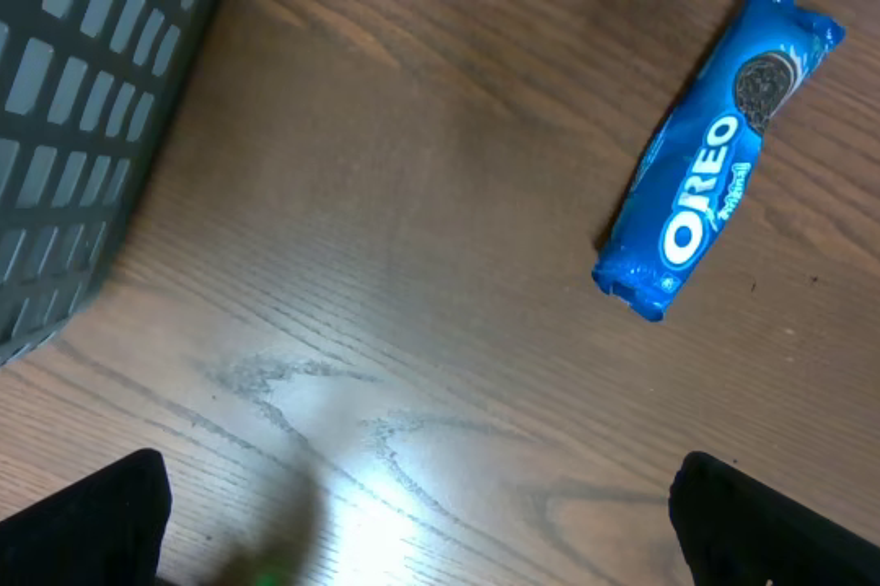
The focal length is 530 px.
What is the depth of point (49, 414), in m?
0.34
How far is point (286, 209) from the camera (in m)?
0.33
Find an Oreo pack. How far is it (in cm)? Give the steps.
Location: (779, 39)
Edge pixels: (665, 122), (751, 176)
Apparent span = √((751 − 665)² + (176 − 122)²) = 102 px
Physical span ≈ 5.6 cm
Distance = focal length × physical span / apparent span = 530 × 5.6 / 102 = 29.1 cm
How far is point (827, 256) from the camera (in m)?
0.33
